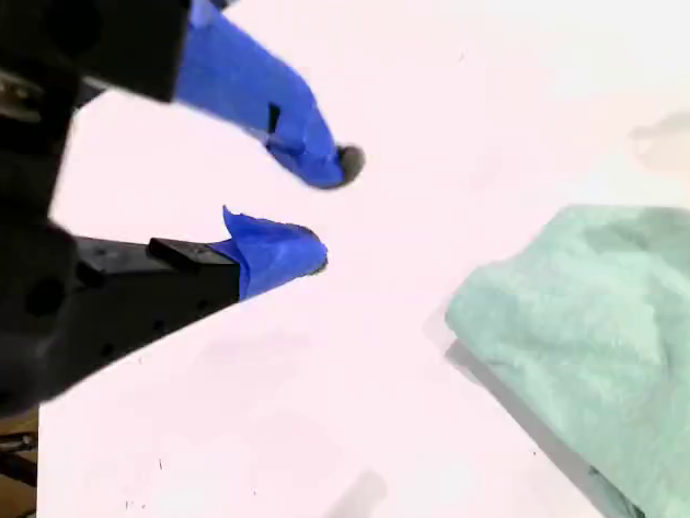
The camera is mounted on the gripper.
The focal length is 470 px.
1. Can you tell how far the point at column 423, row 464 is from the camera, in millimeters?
219 millimeters
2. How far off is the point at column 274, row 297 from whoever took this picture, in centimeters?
33.0 centimeters
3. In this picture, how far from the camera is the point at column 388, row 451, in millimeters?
230 millimeters
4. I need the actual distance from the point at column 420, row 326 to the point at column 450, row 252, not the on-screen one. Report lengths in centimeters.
5.5 centimeters
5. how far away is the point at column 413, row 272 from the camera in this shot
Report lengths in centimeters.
28.5 centimeters
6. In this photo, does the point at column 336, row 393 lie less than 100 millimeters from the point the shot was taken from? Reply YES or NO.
NO
